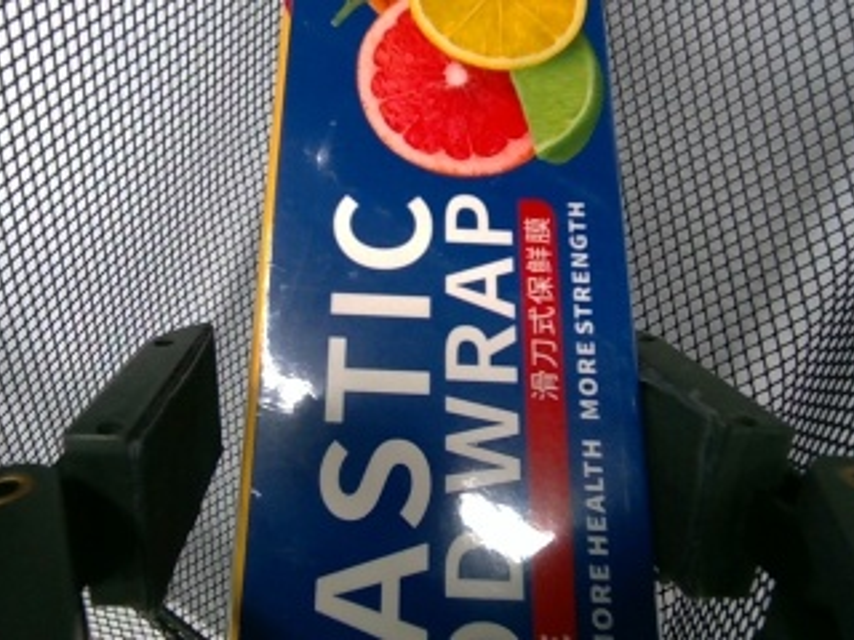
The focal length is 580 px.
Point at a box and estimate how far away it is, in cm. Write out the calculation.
Pixel: (447, 502)
Opposite edges: (260, 319), (628, 319)
Apparent span = 628 - 260 = 368 px
Physical span ~ 4.3 cm
Depth = focal length * physical span / apparent span = 580 * 4.3 / 368 = 6.8 cm
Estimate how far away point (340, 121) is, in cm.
8.6
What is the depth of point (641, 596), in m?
0.06
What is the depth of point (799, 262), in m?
0.15
